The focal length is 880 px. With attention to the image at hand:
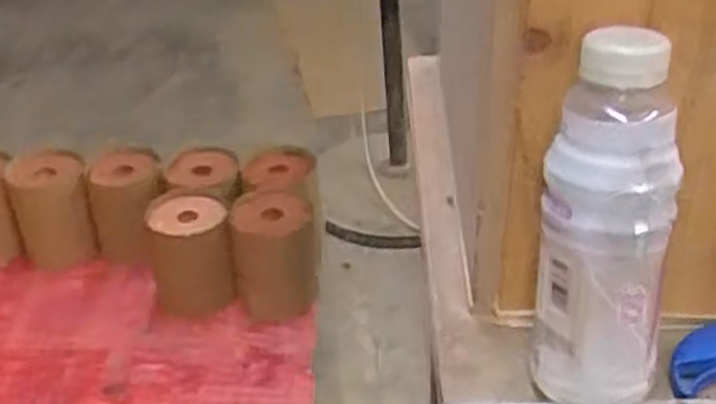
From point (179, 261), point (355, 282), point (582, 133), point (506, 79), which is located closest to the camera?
point (582, 133)

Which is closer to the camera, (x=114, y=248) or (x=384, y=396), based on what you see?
(x=114, y=248)

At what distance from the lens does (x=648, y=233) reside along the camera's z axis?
421mm

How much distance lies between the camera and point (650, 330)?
0.449 meters

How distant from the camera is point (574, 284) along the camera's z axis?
441mm

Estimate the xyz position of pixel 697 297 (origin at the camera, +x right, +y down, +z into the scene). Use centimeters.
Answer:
(19.9, 5.6, 51.5)

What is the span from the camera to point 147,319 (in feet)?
3.056

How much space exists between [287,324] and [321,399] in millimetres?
566

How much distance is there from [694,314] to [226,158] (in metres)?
0.599

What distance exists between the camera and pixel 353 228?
5.727 ft

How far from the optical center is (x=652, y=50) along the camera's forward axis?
396mm

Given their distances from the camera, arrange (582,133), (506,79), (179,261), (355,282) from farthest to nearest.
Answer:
(355,282)
(179,261)
(506,79)
(582,133)

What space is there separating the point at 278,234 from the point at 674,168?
511 millimetres

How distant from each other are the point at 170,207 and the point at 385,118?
4.621ft

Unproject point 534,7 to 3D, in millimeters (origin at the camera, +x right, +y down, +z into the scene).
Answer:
(87, -96, 431)

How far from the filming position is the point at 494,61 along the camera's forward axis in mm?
486

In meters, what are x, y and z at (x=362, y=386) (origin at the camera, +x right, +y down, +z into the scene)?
(0.008, 0.301, 1.444)

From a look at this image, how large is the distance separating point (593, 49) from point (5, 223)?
2.563 ft

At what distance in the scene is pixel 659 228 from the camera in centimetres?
42.1

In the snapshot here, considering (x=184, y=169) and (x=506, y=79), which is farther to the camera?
(x=184, y=169)

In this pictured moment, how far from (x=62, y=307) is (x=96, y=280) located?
65 millimetres

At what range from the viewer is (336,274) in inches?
66.43
